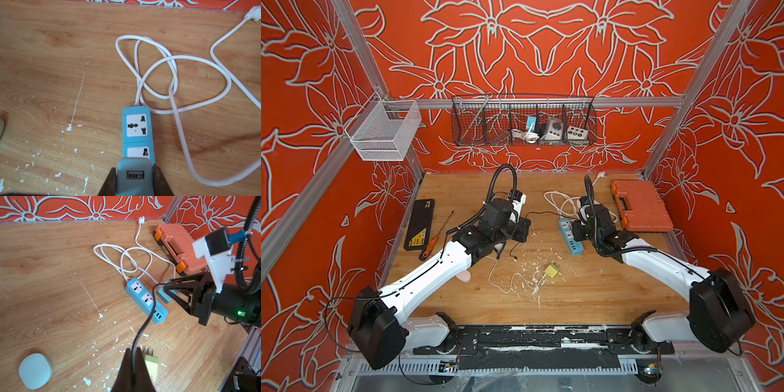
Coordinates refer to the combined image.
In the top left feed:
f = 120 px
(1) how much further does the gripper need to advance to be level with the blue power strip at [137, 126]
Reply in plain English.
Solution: The forward offset of the blue power strip at [137, 126] from the gripper's fingertips along the approach axis is 10.4 cm.
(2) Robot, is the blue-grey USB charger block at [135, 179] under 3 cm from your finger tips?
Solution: Yep
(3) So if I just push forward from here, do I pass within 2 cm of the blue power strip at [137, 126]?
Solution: Nope
